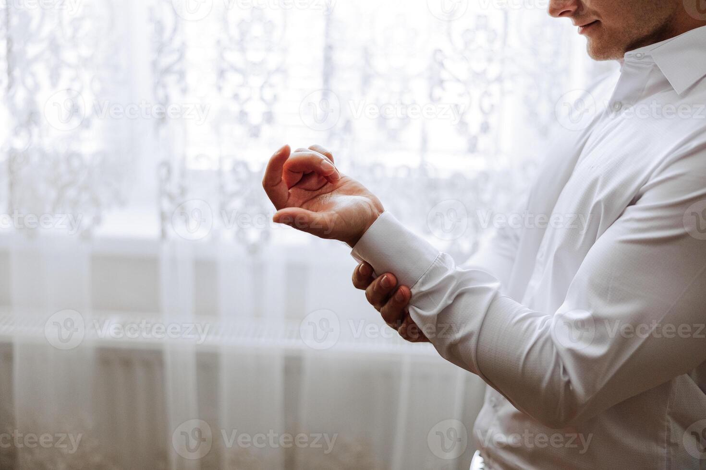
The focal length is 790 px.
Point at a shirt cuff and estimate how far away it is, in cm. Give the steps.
Location: (395, 250)
Edges: (363, 235), (429, 266)
Size in pixels = √((429 - 363)² + (266 - 235)²) = 73 px
True size ≈ 7.5 cm
Distance = focal length · true size / size in pixels = 790 · 7.5 / 73 = 81.2 cm
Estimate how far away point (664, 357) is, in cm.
73.3
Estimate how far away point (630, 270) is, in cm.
71.6
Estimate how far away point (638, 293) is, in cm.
71.5
